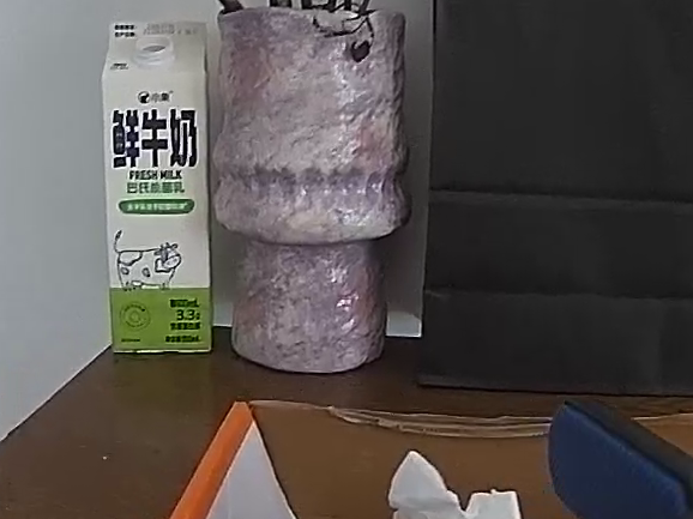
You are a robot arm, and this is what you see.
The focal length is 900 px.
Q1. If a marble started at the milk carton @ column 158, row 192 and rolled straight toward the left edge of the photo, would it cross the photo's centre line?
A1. No.

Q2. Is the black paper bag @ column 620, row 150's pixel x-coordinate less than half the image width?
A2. No.

